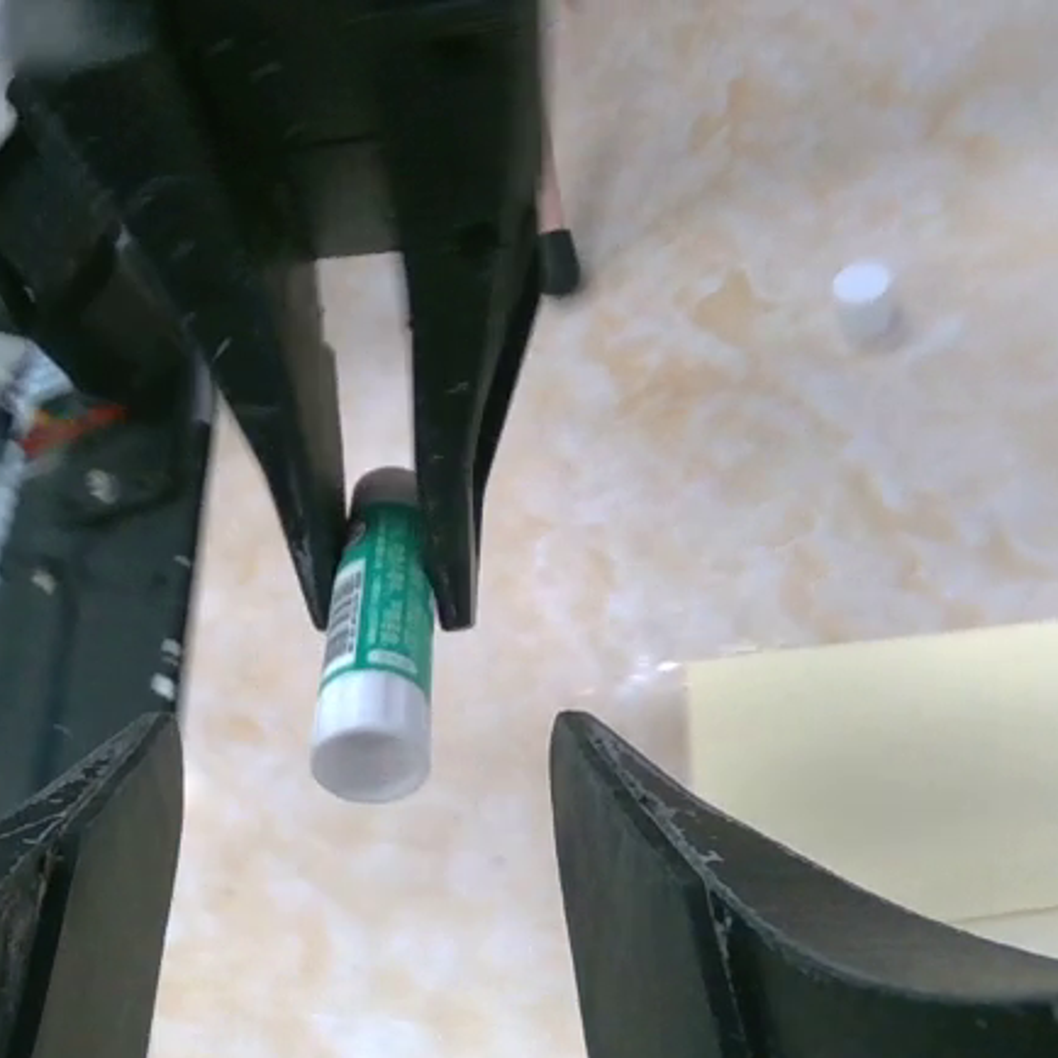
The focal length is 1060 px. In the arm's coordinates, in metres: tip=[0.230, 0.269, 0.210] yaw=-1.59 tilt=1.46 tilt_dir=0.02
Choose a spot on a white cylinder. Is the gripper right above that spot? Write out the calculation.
White cylinder: at (369, 744)
Spot straight below the gripper: (428, 799)
Gap right in the picture ≈ -0.007 m
Gap up in the picture ≈ 0.007 m
Picture right, in the arm's axes = (cos(yaw), sin(yaw)) = (cos(-1.59), sin(-1.59)) = (-0.019, -1.000)
Picture up, in the arm's axes = (-sin(yaw), cos(yaw)) = (1.000, -0.019)
Move = gap right × picture right + gap up × picture up = -0.007 × (-0.019, -1.000) + 0.007 × (1.000, -0.019) = (0.007, 0.007) m
New position = tip + move = (0.230, 0.269) + (0.007, 0.007) = (0.237, 0.276) m
Distance to move = √(0.007² + 0.007²) = 0.010 m
Lined up (within 0.02 m)? 0.010 < 0.02, so yes
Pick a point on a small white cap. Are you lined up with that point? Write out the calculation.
Small white cap: at (864, 286)
Spot straight below the gripper: (428, 799)
Gap right in the picture ≈ 0.116 m
Gap up in the picture ≈ 0.231 m
Picture right, in the arm's axes = (cos(yaw), sin(yaw)) = (cos(-1.59), sin(-1.59)) = (-0.019, -1.000)
Picture up, in the arm's axes = (-sin(yaw), cos(yaw)) = (1.000, -0.019)
Move = gap right × picture right + gap up × picture up = 0.116 × (-0.019, -1.000) + 0.231 × (1.000, -0.019) = (0.229, -0.120) m
New position = tip + move = (0.230, 0.269) + (0.229, -0.120) = (0.459, 0.149) m
Distance to move = √(0.229² + (-0.120)²) = 0.259 m
Lined up (within 0.02 m)? 0.259 ≥ 0.02, so no
